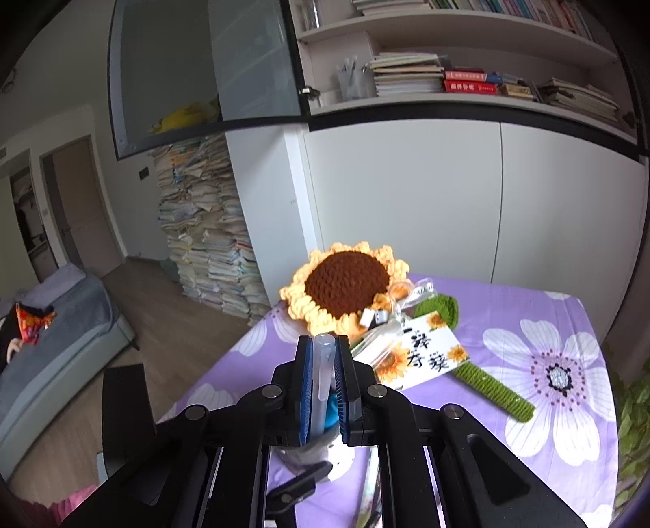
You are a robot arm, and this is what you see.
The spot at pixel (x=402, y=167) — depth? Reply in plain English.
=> The distance from the camera to the spot at pixel (x=402, y=167) is 55 cm.
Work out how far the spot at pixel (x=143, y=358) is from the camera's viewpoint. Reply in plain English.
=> From the lens, the spot at pixel (x=143, y=358) is about 107 cm away.
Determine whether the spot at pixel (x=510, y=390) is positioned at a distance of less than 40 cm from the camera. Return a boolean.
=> True
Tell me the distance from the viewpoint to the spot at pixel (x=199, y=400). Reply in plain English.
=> Seen from the camera, the spot at pixel (x=199, y=400) lies at a depth of 28 cm.
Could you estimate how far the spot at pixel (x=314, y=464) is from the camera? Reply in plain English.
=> Seen from the camera, the spot at pixel (x=314, y=464) lies at a depth of 15 cm.
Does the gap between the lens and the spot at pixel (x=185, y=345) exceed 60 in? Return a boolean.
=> False
